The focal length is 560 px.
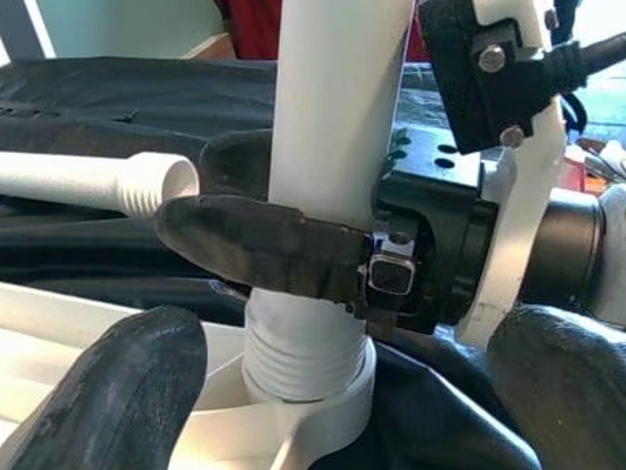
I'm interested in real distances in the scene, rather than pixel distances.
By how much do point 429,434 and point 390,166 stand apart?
125 millimetres

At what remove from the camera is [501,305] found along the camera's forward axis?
15.2cm

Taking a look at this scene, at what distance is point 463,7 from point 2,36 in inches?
33.92

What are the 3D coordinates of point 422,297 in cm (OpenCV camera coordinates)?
(3.2, 1.8, 16.3)

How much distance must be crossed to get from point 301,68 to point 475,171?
2.22 inches

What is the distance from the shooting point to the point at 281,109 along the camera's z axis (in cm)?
16.5

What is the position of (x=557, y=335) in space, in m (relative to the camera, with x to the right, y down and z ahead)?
(0.036, 0.015, 0.082)

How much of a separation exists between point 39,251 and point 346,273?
295 mm

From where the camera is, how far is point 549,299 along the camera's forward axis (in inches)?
6.35

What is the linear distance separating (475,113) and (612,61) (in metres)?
0.033

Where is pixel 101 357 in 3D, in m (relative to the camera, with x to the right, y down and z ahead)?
(-0.028, 0.016, 0.073)

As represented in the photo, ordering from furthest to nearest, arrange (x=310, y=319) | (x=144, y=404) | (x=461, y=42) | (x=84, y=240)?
(x=84, y=240)
(x=310, y=319)
(x=461, y=42)
(x=144, y=404)

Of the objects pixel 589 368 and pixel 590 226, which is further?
pixel 590 226

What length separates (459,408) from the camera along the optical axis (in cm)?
23.2

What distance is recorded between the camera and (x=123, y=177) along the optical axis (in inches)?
15.97

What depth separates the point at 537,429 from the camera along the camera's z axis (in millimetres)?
87

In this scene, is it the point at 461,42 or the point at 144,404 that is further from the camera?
the point at 461,42

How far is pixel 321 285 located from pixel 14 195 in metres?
0.401

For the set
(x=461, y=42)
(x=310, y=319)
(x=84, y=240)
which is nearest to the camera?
(x=461, y=42)

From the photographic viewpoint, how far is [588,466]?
0.241ft

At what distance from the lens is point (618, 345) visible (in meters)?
0.074

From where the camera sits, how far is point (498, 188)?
0.153 m

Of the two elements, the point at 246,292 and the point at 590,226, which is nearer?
the point at 590,226
